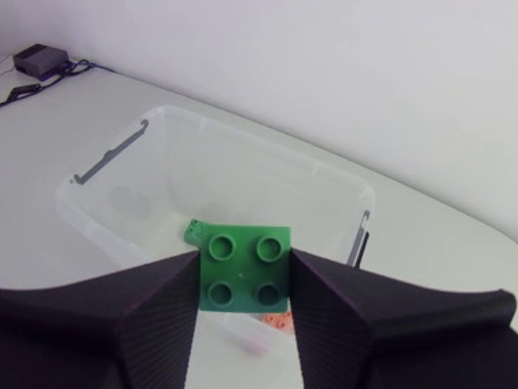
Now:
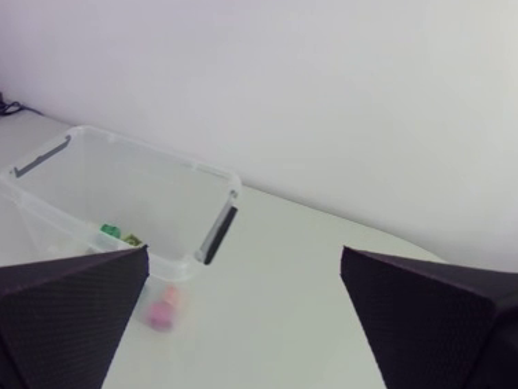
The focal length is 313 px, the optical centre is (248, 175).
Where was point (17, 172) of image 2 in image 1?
[79, 180]
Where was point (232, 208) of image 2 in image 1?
[366, 233]
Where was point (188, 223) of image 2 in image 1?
[298, 229]
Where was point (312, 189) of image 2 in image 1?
[427, 173]
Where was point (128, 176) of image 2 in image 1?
[224, 169]
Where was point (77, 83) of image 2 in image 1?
[153, 38]
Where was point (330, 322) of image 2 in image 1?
hidden
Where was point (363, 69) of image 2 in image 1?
[501, 45]
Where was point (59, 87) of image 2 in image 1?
[132, 42]
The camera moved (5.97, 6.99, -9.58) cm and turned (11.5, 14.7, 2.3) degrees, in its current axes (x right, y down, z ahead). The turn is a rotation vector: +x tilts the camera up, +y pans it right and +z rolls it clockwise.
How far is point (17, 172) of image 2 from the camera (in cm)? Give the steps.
In image 1: (79, 180)
Lens distortion: too large to triangulate
Depth by eye ≈ 33.2 cm
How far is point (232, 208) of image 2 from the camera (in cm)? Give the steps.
In image 1: (366, 233)
Lens distortion: too large to triangulate
Depth by eye ≈ 38.0 cm
